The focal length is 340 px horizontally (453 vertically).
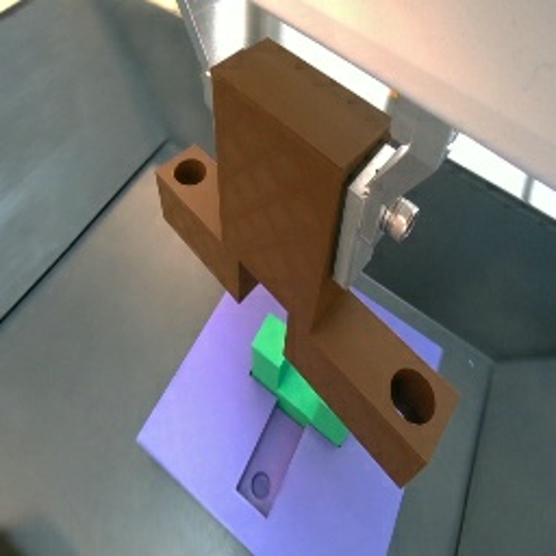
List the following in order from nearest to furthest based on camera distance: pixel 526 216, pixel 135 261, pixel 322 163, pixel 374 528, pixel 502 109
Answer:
pixel 502 109, pixel 322 163, pixel 374 528, pixel 526 216, pixel 135 261

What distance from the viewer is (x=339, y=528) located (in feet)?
0.962

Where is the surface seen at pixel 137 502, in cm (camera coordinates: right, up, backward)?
(-13.6, -17.2, -34.1)

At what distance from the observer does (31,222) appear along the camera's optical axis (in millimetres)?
430

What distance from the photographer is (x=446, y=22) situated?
0.064 meters

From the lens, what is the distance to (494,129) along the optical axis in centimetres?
6.5

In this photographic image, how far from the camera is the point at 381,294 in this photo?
18.16 inches

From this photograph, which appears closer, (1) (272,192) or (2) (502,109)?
(2) (502,109)

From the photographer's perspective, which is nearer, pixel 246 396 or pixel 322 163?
pixel 322 163

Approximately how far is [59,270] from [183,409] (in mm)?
250

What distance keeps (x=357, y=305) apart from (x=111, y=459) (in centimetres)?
31.8

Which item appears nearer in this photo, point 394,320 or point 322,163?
point 322,163

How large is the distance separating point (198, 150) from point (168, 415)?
203 millimetres

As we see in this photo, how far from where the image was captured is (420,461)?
13.0 centimetres

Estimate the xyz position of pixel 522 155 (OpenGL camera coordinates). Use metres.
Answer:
(0.048, 0.017, -0.064)

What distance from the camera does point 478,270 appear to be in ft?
1.257

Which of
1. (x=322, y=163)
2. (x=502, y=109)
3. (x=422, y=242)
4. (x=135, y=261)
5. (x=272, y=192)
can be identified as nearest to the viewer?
(x=502, y=109)

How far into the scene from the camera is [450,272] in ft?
1.329

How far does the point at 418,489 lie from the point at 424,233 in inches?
8.50

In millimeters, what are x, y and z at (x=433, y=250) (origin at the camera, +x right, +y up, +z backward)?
(195, 24, -407)

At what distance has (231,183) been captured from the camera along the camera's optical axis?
14.3cm

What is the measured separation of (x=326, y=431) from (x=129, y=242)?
1.075 ft

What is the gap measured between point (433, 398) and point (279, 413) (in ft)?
0.756
